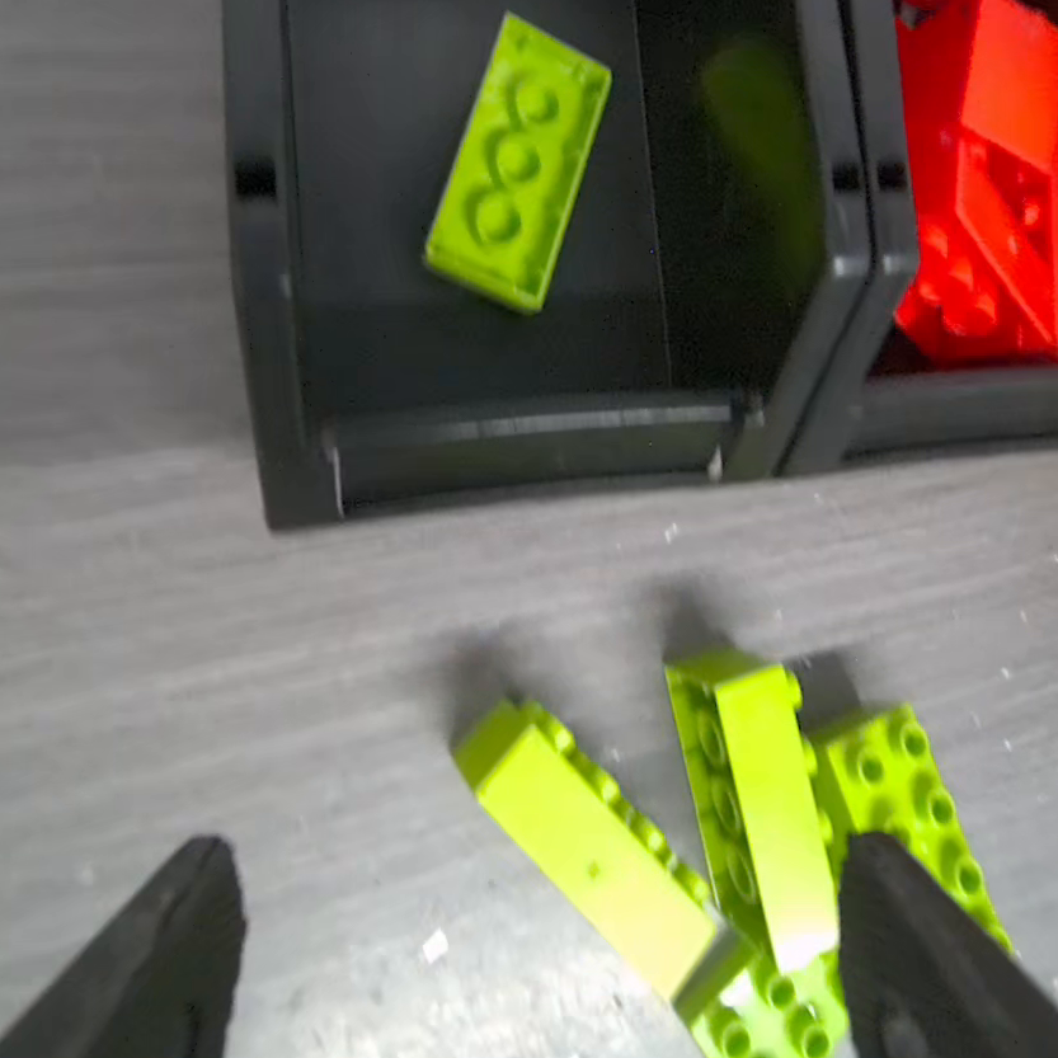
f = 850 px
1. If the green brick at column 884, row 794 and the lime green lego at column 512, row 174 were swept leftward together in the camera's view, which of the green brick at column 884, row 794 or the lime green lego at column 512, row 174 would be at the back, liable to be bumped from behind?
The green brick.
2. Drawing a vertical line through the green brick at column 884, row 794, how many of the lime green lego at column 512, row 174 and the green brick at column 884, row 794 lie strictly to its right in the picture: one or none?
None.
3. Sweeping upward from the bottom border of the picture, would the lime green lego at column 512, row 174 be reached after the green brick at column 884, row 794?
Yes.
